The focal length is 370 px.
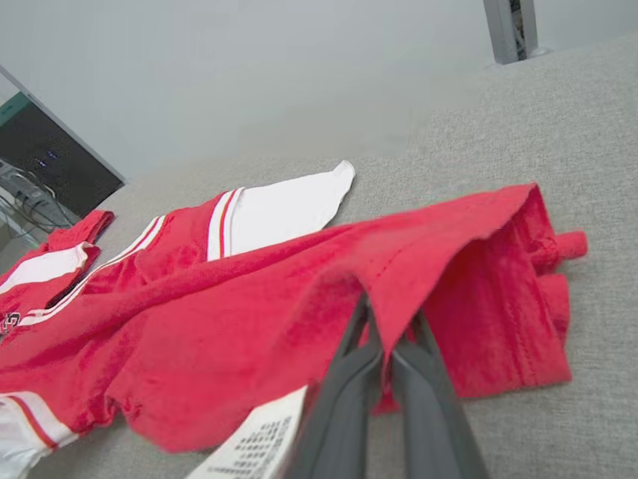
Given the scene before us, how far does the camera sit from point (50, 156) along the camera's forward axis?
165.3 centimetres

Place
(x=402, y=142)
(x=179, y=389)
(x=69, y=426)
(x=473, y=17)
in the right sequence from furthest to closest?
(x=473, y=17) > (x=402, y=142) > (x=69, y=426) > (x=179, y=389)

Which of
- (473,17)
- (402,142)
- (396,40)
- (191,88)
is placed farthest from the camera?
(191,88)

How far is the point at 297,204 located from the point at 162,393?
150mm

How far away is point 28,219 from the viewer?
1729 mm

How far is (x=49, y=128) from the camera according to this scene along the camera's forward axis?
1668mm

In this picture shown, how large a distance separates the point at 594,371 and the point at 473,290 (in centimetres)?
5.5

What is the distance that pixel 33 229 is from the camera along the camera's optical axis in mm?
1747

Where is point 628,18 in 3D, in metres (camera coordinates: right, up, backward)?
(0.418, 0.305, -0.447)

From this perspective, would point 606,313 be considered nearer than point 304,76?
Yes

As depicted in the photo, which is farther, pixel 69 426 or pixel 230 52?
pixel 230 52

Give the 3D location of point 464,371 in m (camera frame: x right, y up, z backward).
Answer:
(0.055, -0.050, -0.131)

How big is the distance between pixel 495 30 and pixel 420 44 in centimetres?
11.3

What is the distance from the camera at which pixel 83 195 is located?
174.0 cm

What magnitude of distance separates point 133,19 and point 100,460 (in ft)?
2.39

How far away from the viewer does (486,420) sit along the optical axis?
0.13m

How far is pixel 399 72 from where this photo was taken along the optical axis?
2.035ft

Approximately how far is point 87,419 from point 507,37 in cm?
65.2

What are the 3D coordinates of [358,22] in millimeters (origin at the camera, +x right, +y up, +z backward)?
(63, 334, -586)

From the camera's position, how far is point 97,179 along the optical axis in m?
1.82

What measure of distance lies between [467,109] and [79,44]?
31.84 inches

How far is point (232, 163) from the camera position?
443 millimetres

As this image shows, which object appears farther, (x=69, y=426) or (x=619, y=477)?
(x=69, y=426)
